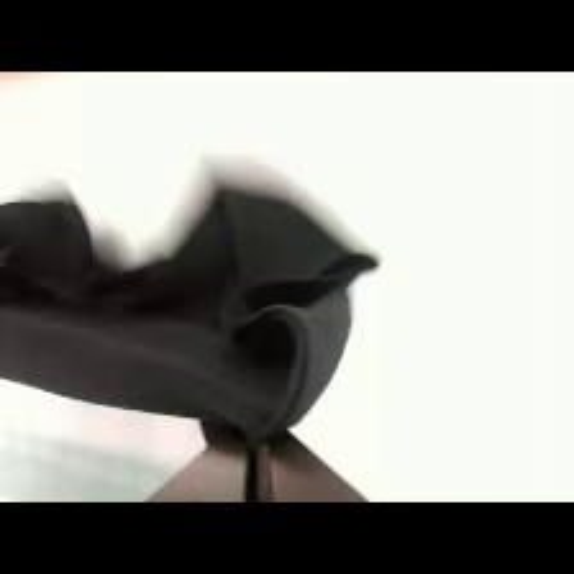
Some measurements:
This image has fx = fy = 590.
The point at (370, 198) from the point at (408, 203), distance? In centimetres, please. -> 3.1 centimetres
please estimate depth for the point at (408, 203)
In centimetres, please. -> 45.2 centimetres
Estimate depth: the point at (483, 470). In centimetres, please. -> 40.9 centimetres
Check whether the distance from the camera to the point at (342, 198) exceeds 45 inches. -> no
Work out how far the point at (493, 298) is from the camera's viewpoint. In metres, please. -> 0.419 metres
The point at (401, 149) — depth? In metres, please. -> 0.454 metres
